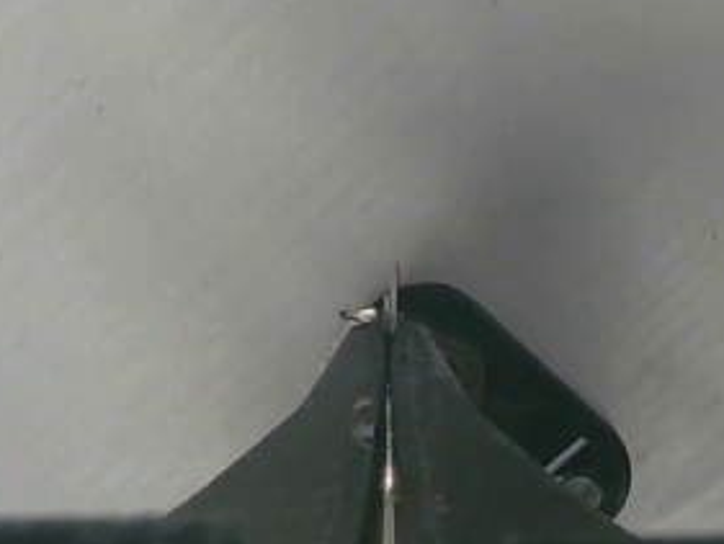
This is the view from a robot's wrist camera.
(1) What's the depth to the black-tagged key at 521,408? In centimetres, please.
Solution: 15.4 cm
(2) Any idea how far the black-tagged key at 521,408 is from the surface at 622,63? In centimetres, please.
Solution: 5.5 cm
(3) How far apart are the surface at 292,336 and the surface at 503,411 in real space, point to point? In centimetres, please.
Solution: 3.5 cm
(4) Depth reading at the surface at 171,163? In centimetres, please.
Solution: 16.0 cm
(5) how far between the surface at 171,163 and the surface at 722,109
In centimetres, please.
Solution: 8.6 cm
